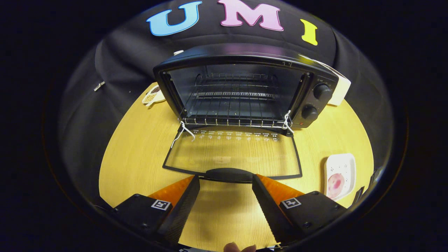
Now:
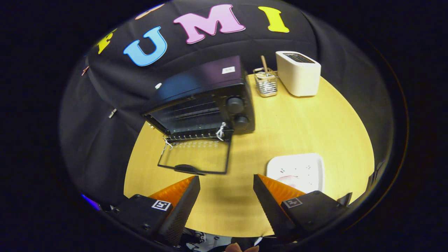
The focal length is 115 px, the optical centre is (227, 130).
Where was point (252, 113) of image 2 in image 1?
[323, 107]
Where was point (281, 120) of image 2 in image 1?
[321, 122]
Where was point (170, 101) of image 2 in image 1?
[246, 55]
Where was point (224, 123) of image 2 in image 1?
[289, 111]
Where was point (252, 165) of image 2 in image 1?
[308, 165]
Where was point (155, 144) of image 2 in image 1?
[149, 131]
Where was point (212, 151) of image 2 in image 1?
[258, 148]
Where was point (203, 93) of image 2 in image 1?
[303, 66]
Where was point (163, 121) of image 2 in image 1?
[182, 94]
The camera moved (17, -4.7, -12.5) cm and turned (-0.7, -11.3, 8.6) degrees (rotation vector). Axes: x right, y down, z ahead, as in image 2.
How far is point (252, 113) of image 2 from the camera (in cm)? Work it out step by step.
Same point in image 1: (323, 107)
Lens distortion: too large to triangulate
Estimated depth ≈ 26.0 cm
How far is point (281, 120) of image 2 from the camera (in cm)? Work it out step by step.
Same point in image 1: (321, 122)
Lens distortion: too large to triangulate
Estimated depth ≈ 33.9 cm
